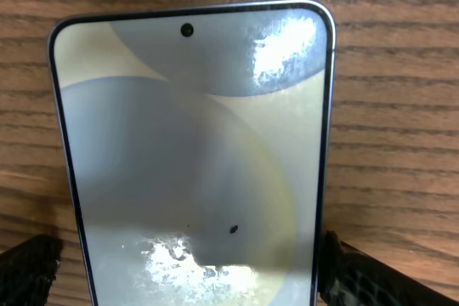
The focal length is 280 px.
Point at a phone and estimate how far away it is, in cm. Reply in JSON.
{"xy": [193, 86], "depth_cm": 7.2}
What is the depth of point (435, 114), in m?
0.081
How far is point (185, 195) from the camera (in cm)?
8.1
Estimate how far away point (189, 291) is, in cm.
9.0
